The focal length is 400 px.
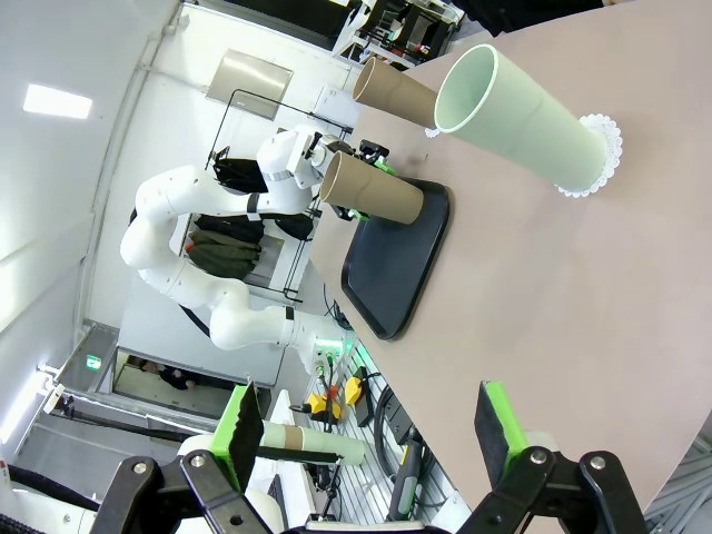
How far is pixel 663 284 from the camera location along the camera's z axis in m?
0.252

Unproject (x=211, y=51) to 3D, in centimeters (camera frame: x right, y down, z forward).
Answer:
(-156.4, -243.5, 369.4)

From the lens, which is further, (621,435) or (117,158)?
(117,158)

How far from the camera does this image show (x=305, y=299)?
4.391 metres

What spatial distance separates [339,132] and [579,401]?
432.7 cm

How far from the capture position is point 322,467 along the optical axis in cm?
102.2

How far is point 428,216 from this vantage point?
0.630 m

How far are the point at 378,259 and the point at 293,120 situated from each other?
3.812 m

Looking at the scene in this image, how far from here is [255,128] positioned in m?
4.029

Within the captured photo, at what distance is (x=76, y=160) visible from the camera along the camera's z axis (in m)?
2.773

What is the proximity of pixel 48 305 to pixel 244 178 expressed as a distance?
2328 mm

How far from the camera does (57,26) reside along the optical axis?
1.644 meters

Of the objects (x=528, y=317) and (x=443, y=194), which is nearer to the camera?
(x=528, y=317)

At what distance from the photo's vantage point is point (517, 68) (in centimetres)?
27.9

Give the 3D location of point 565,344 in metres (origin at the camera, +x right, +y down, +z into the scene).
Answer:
(0.191, 0.061, 0.333)

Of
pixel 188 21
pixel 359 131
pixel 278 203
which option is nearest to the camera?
pixel 278 203

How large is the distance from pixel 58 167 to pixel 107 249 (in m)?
1.639
